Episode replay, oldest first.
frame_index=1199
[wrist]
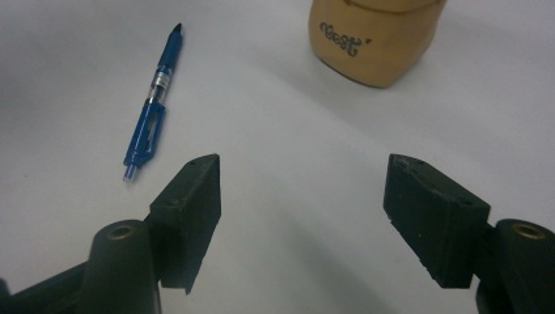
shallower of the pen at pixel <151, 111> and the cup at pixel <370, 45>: The cup
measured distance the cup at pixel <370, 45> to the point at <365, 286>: 13.3 centimeters
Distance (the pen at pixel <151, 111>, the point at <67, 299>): 16.2 centimeters
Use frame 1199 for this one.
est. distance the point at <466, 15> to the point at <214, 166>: 24.0 centimeters
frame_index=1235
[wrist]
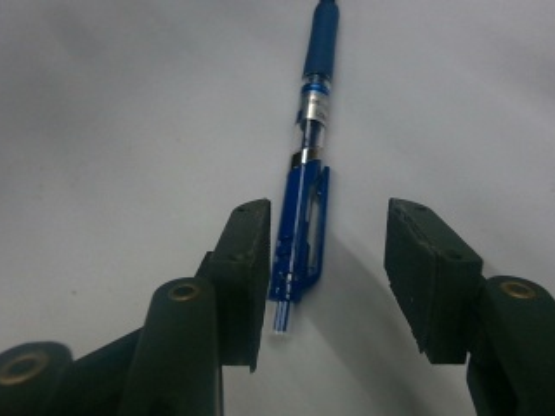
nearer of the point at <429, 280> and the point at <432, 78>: The point at <429, 280>
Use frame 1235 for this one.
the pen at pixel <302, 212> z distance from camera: 12.4 centimeters
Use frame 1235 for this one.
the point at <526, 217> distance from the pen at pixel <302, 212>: 7.1 centimeters
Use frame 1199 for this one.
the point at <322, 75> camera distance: 20.8 centimeters
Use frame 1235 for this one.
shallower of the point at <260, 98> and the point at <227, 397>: The point at <227, 397>
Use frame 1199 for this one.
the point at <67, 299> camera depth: 5.4 centimeters
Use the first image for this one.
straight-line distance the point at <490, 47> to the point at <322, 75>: 12.1 centimeters
